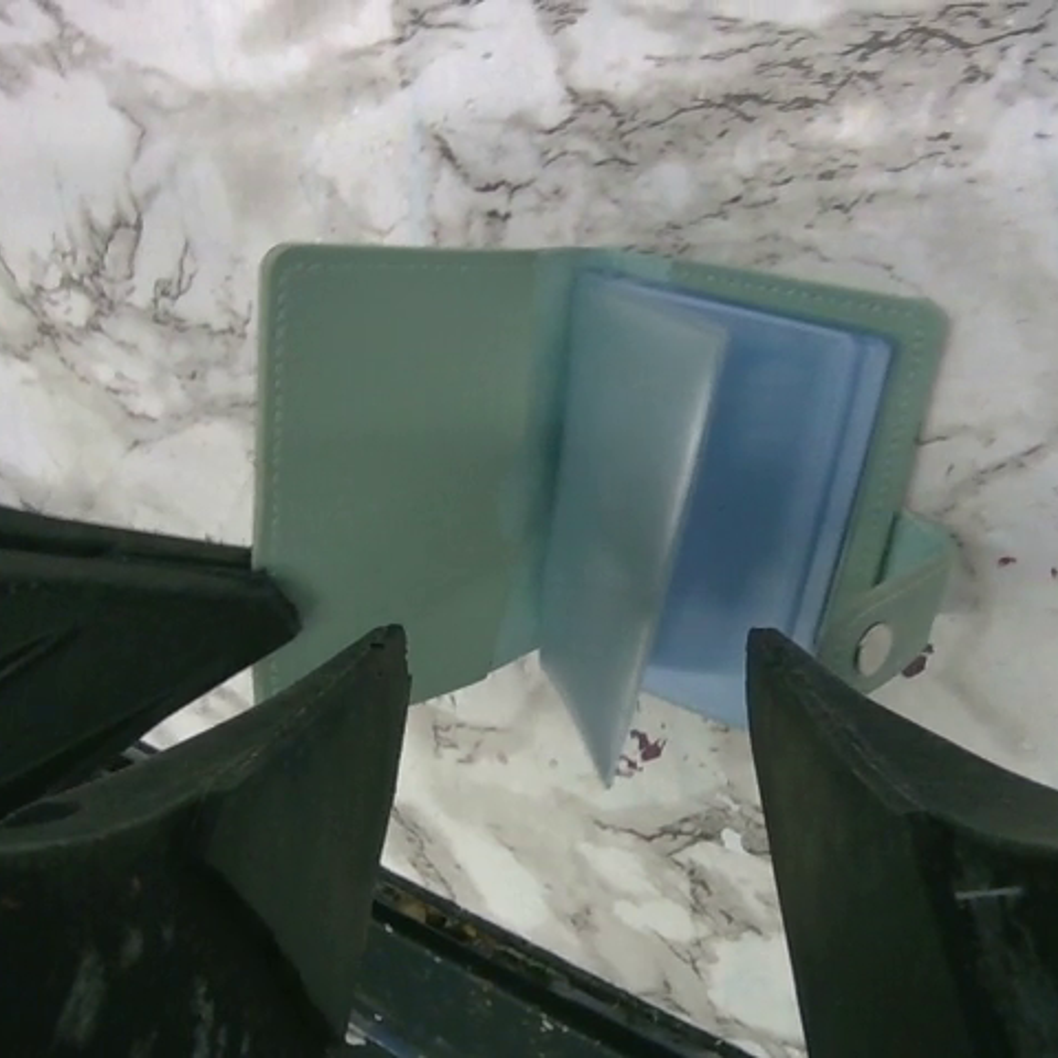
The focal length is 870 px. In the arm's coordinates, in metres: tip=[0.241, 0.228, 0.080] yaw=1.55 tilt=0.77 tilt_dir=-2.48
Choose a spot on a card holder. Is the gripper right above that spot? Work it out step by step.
Card holder: pixel (605, 461)
Where the gripper would land: (639, 605)
Error right in the picture ≈ -0.014 m
Error up in the picture ≈ 0.025 m
Picture right, in the arm's axes = (cos(yaw), sin(yaw)) = (cos(1.55), sin(1.55)) = (0.021, 1.000)
Picture up, in the arm's axes = (-sin(yaw), cos(yaw)) = (-1.000, 0.021)
Move = error right × picture right + error up × picture up = -0.014 × (0.021, 1.000) + 0.025 × (-1.000, 0.021) = (-0.025, -0.013) m
Goal = tip + move = (0.241, 0.228) + (-0.025, -0.013) = (0.216, 0.215) m
Length of the move = √((-0.025)² + (-0.013)²) = 0.028 m
Lined up (within 0.02 m)? 0.028 ≥ 0.02, so no
